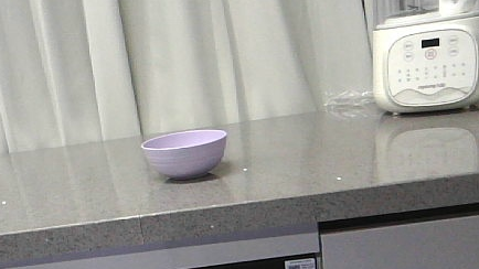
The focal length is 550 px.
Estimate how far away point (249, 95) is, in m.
1.29
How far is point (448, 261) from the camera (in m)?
0.72
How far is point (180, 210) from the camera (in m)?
0.69
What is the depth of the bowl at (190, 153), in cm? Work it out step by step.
True size ≈ 11.4 cm
Edges: (148, 160), (224, 149)
Apparent size = sqrt((224 - 148)^2 + (160 - 149)^2) = 77 px
Distance from the camera = focal length * true size / apparent size = 550 * 11.4 / 77 = 81.4 cm
